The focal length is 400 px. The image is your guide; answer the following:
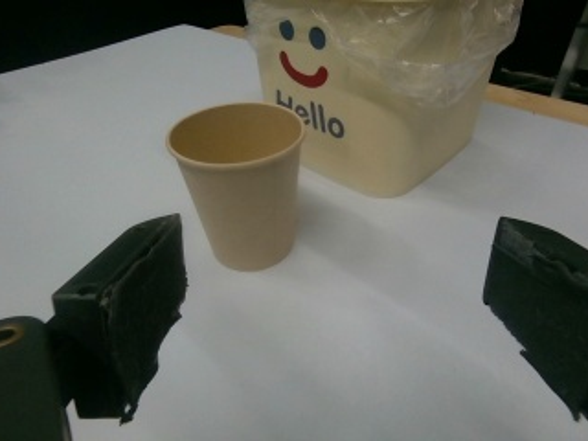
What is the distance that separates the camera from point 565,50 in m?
1.574

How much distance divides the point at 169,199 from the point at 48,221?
89 mm

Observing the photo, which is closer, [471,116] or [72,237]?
[72,237]

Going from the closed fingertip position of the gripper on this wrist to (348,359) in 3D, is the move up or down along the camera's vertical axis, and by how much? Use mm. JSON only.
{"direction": "down", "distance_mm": 62}

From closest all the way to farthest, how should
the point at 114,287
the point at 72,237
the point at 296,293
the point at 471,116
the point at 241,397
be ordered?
the point at 114,287 < the point at 241,397 < the point at 296,293 < the point at 72,237 < the point at 471,116

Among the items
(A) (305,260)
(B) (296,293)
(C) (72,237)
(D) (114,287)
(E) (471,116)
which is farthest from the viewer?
(E) (471,116)

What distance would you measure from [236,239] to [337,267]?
2.55 inches

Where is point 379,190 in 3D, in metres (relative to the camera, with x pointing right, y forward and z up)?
(0.062, 0.290, 0.022)

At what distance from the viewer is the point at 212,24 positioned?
805 mm

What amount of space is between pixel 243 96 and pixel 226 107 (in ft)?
0.737

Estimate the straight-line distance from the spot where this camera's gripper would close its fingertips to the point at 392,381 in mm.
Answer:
109

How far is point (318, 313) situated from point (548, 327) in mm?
153

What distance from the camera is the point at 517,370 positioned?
188 millimetres

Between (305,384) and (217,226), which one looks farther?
(217,226)

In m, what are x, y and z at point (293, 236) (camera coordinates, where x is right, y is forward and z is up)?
(0.000, 0.253, -0.010)

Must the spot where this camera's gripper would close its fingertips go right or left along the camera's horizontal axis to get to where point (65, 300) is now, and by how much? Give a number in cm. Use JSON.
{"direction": "left", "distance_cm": 4.5}

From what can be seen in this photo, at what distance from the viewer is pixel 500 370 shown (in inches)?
7.43

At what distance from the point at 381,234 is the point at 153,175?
0.642ft

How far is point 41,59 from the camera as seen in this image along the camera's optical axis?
0.600m

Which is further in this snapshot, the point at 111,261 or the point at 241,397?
the point at 241,397

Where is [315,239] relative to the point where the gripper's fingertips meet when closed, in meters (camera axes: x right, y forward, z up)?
(0.005, 0.153, -0.006)

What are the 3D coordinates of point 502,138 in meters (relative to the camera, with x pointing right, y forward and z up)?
(0.185, 0.352, 0.073)

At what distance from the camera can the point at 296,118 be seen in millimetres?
222

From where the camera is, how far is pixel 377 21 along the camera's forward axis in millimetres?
214

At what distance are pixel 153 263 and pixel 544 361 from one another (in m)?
0.078

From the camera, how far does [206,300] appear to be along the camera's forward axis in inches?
9.11

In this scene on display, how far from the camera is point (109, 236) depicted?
0.279 metres
